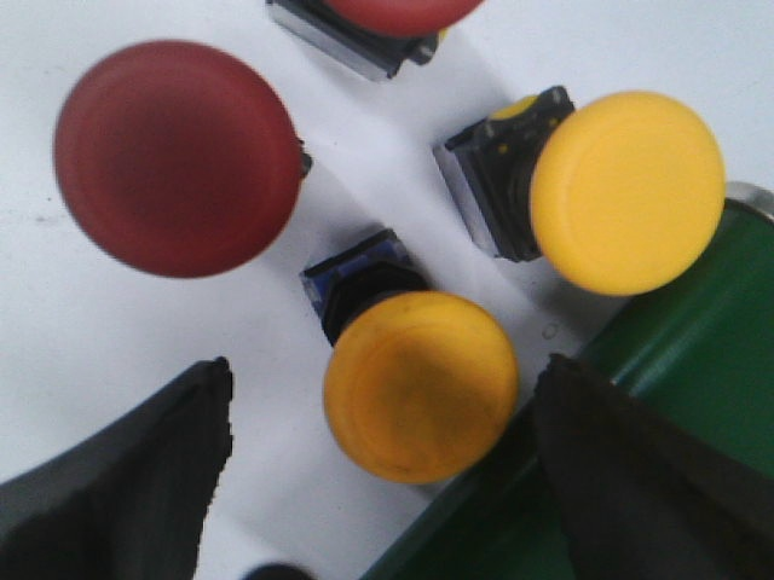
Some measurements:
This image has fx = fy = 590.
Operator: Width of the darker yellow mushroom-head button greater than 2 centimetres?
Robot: Yep
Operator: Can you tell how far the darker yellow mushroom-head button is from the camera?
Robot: 11.2 centimetres
